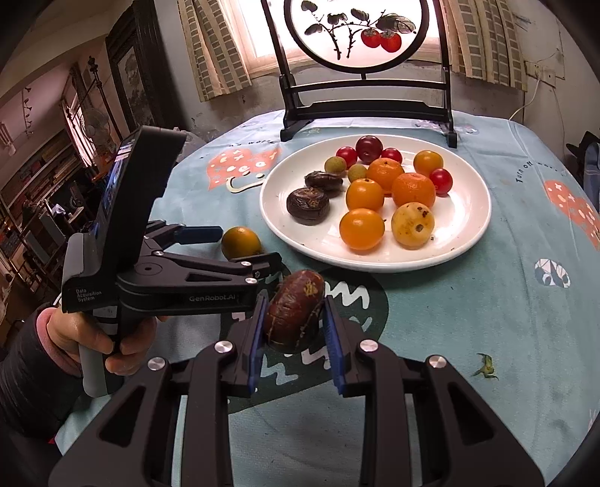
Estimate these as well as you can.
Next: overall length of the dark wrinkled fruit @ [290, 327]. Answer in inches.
1.7
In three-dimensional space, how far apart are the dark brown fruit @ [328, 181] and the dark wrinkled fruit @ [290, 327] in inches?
7.2
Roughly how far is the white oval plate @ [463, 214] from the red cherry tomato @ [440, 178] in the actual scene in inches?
1.9
